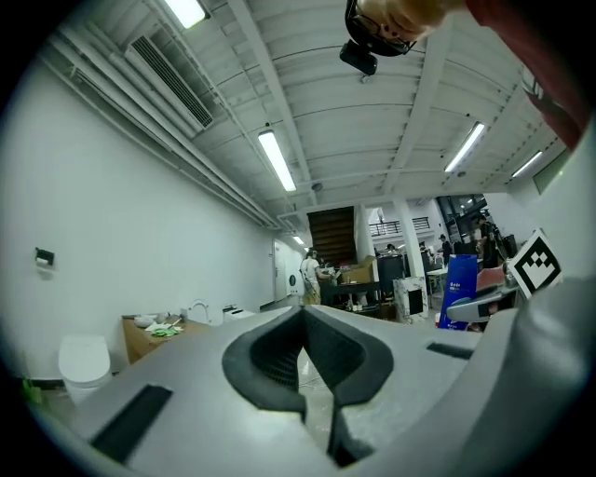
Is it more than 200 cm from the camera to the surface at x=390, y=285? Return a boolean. True
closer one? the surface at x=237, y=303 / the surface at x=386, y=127 surface at x=386, y=127
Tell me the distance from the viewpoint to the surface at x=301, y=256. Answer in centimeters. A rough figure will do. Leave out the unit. 633
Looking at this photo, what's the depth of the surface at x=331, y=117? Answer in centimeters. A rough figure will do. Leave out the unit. 150
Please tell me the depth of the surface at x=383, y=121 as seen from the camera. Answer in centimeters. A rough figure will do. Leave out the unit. 148
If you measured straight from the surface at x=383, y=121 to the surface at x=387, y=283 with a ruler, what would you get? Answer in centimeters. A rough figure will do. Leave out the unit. 308
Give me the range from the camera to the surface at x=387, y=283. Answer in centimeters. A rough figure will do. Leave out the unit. 276
